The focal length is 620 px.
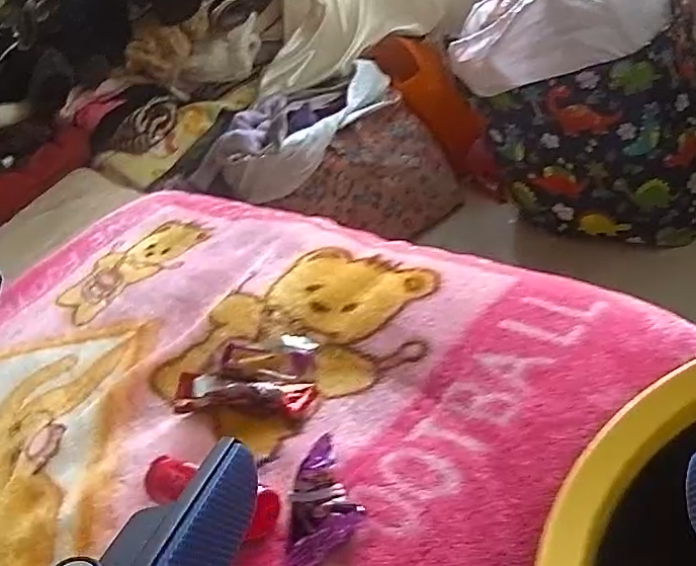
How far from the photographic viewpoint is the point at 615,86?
3.321 ft

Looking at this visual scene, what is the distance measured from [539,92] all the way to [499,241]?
0.44 m

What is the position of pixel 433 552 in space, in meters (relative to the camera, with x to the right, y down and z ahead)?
(0.037, 0.130, 0.279)

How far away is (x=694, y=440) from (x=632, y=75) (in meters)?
0.93

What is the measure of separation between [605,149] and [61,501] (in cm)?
107.2

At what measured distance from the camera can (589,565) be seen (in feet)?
0.72

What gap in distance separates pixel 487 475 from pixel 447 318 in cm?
13.3

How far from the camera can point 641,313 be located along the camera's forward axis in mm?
374

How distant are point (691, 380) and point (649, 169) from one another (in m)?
0.96

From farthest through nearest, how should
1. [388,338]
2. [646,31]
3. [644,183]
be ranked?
[644,183] > [646,31] > [388,338]

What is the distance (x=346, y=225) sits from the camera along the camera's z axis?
152.8cm

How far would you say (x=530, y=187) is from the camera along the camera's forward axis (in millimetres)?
1307

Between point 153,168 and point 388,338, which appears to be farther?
point 153,168

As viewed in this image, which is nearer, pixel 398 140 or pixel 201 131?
pixel 398 140

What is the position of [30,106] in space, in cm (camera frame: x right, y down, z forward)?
(-94.7, -49.7, 159.3)

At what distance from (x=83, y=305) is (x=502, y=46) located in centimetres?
84.4

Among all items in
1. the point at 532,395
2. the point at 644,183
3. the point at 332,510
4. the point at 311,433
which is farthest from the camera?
the point at 644,183

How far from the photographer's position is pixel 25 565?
34.0 centimetres

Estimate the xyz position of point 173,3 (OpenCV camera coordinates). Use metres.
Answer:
(-0.534, -0.790, 1.620)

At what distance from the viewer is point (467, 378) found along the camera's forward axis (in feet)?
1.20

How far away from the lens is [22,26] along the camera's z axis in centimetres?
160.5

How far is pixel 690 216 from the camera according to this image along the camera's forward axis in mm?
1150
